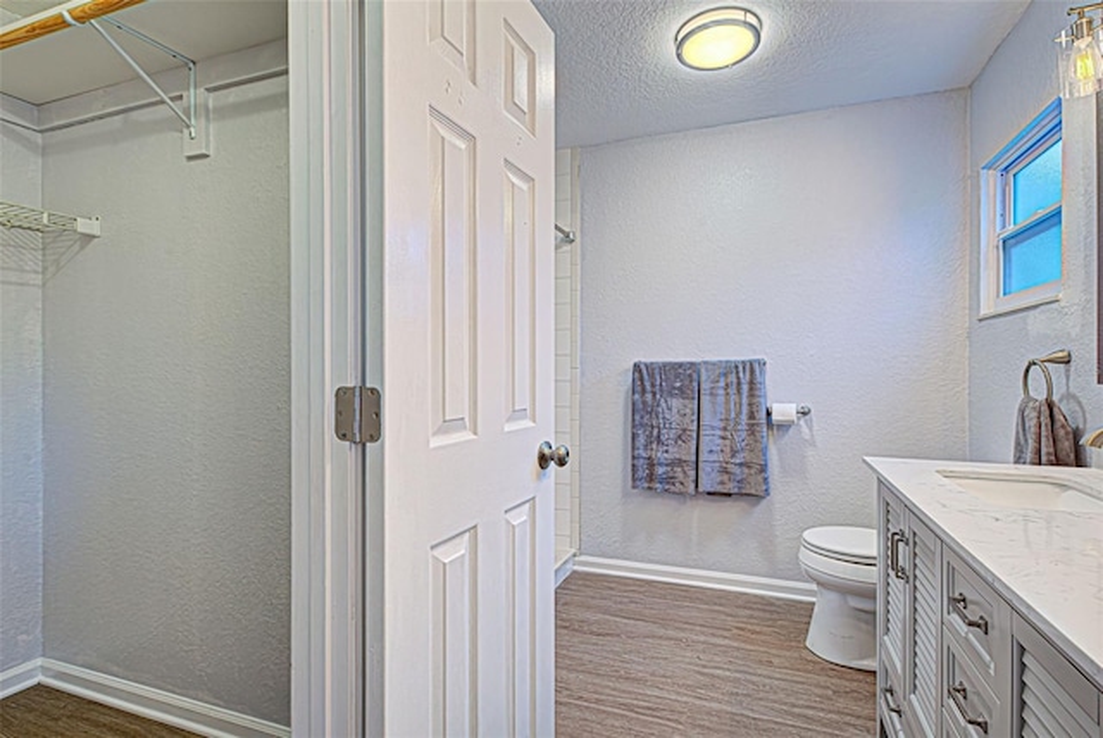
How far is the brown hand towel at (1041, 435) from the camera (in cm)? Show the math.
Opposite edges: (1044, 397), (1044, 465)
Real size ≈ 19.5 cm
Apparent size = 465 - 397 = 68 px
Focal length ≈ 590 px
Depth = focal length * real size / apparent size = 590 * 19.5 / 68 = 169.2 cm
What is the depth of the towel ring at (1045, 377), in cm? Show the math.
Opposite edges: (1031, 359), (1031, 396)
Real size ≈ 11.4 cm
Apparent size = 396 - 359 = 37 px
Depth = focal length * real size / apparent size = 590 * 11.4 / 37 = 181.8 cm
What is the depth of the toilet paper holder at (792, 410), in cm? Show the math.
Opposite edges: (766, 410), (812, 409)
Real size ≈ 21.1 cm
Apparent size = sqrt((812 - 766)^2 + (410 - 409)^2) = 46 px
Depth = focal length * real size / apparent size = 590 * 21.1 / 46 = 270.6 cm
